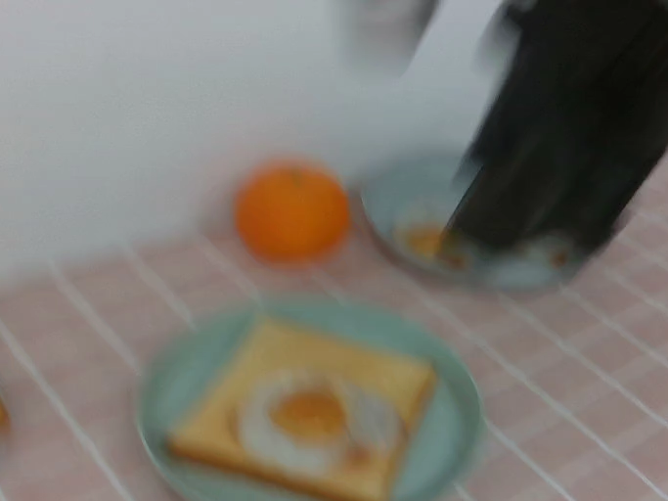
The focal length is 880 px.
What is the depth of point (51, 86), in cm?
51.2
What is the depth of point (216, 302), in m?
0.56
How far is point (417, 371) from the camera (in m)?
0.50
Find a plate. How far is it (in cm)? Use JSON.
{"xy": [236, 500], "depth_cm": 44.0}
